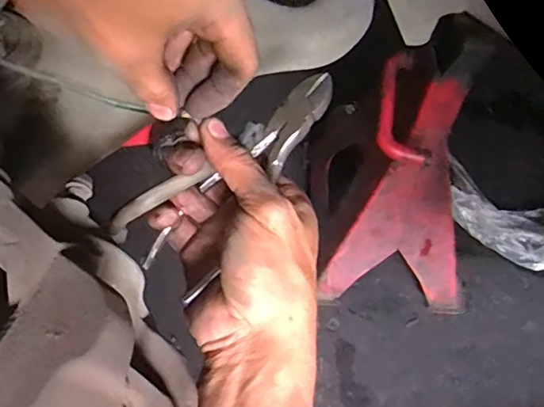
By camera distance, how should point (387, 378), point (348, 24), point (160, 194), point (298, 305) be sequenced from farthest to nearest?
point (387, 378) > point (348, 24) > point (160, 194) > point (298, 305)

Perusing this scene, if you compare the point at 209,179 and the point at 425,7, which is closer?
the point at 209,179

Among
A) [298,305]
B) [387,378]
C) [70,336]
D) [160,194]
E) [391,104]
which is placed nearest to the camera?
[70,336]

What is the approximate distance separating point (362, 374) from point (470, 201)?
0.28 meters

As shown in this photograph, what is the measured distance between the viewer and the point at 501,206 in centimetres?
76.1

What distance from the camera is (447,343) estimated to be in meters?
0.65

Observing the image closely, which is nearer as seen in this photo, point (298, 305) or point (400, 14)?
point (298, 305)

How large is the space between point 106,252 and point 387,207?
405mm

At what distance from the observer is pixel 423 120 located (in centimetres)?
52.0

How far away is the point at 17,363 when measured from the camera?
0.16 m

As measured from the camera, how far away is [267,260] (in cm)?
25.8

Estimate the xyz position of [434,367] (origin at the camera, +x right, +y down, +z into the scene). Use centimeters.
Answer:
(19.1, 19.4, 63.2)

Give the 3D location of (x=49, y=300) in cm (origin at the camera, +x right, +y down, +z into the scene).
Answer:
(-7.5, 3.3, 18.0)

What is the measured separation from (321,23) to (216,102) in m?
0.19

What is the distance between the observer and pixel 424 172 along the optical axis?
55.2 cm

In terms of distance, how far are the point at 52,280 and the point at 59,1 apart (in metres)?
0.10

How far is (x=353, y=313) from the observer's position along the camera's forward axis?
67.4cm

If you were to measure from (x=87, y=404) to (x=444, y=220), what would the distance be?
19.55 inches

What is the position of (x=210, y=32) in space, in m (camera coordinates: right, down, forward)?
(-0.027, -0.074, 0.234)

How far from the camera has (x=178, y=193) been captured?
0.994 ft

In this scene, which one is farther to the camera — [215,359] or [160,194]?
[160,194]

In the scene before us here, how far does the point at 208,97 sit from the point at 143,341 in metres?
0.13

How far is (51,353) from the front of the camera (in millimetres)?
165
